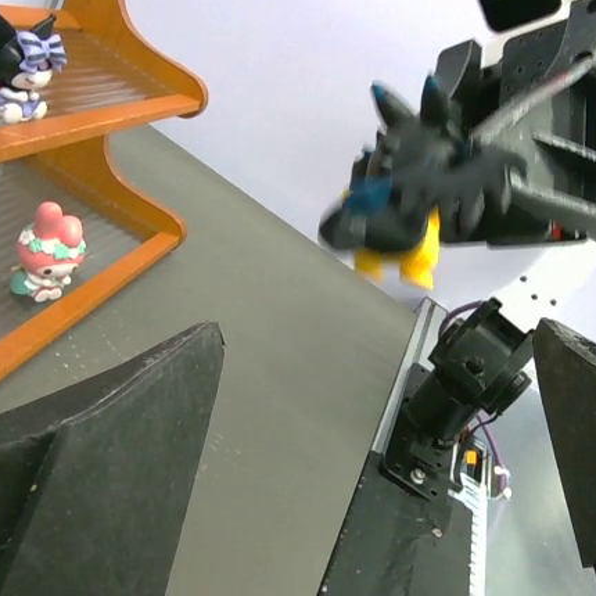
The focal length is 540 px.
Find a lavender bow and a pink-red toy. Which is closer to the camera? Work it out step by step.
Lavender bow: pixel (36, 49), depth ≈ 29.2 cm
Pink-red toy: pixel (51, 248), depth ≈ 37.3 cm
Depths: 29.2 < 37.3
Answer: lavender bow
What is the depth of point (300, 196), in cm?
84.3
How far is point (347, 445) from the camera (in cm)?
49.0
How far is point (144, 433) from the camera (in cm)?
10.2
